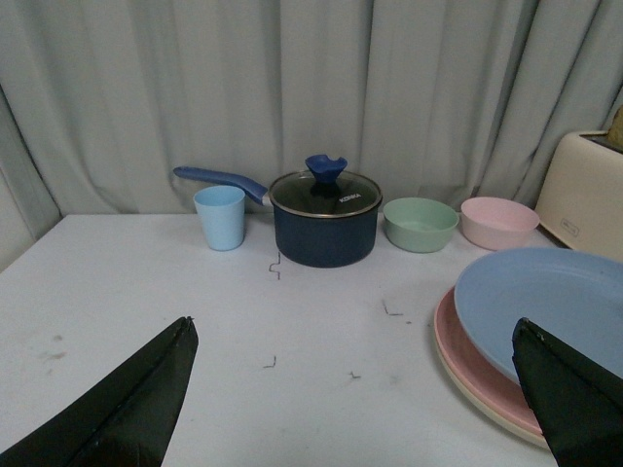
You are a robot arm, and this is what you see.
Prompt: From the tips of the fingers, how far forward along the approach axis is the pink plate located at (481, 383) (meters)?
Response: 0.180 meters

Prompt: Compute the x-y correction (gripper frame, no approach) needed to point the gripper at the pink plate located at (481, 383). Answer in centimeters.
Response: 15.9 centimeters to the right / 24.4 centimeters down

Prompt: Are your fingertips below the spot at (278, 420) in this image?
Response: no

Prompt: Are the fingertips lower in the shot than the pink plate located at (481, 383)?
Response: no

